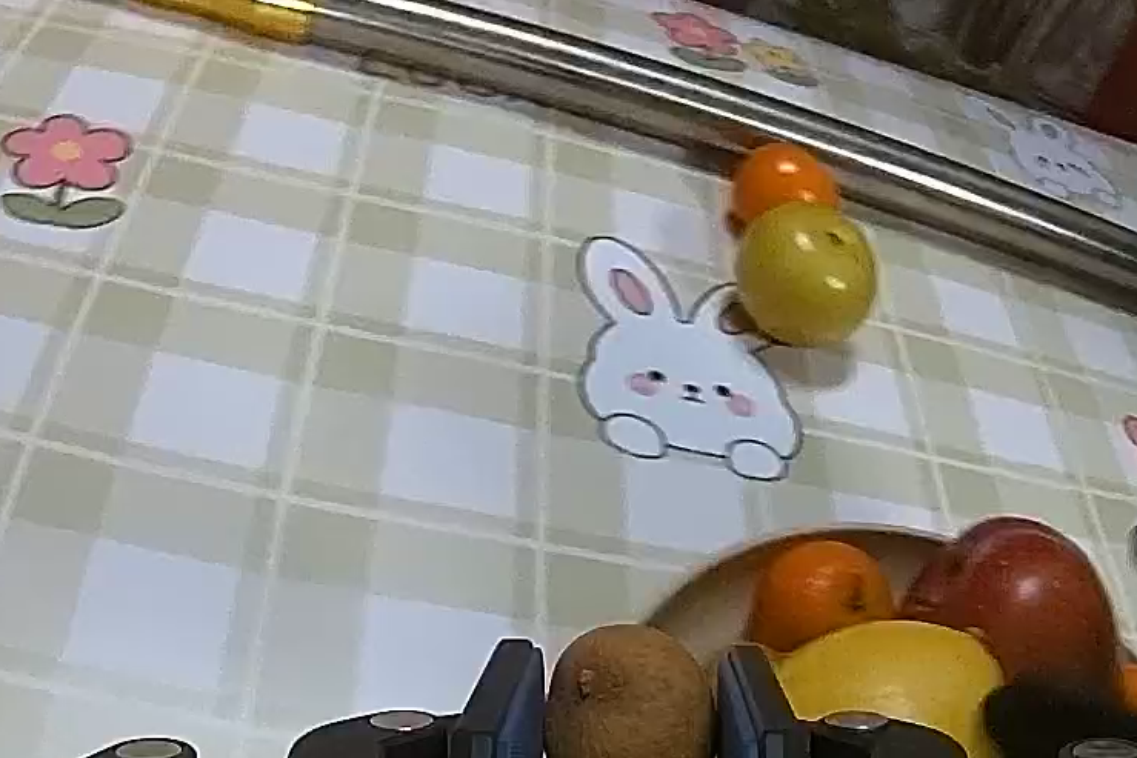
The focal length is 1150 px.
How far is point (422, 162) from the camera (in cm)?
38.3
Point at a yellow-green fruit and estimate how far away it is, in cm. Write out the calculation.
Position in the image: (802, 255)
Edges: (806, 203), (806, 345)
Size in the image = 345 - 203 = 142 px
Actual size: about 4.5 cm
Distance from the camera = focal length * actual size / size in the image = 1150 * 4.5 / 142 = 36.4 cm
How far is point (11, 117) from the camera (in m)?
0.33
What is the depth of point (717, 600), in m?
0.27
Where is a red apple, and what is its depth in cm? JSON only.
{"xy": [1008, 581], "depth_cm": 25.4}
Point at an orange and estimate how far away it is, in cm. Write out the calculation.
Position in the image: (811, 589)
Edges: (751, 612), (880, 566)
Size in the image = sqrt((880 - 751)^2 + (612 - 566)^2) = 137 px
Actual size: about 3.3 cm
Distance from the camera = focal length * actual size / size in the image = 1150 * 3.3 / 137 = 27.7 cm
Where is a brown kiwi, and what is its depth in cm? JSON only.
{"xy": [631, 700], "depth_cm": 13.6}
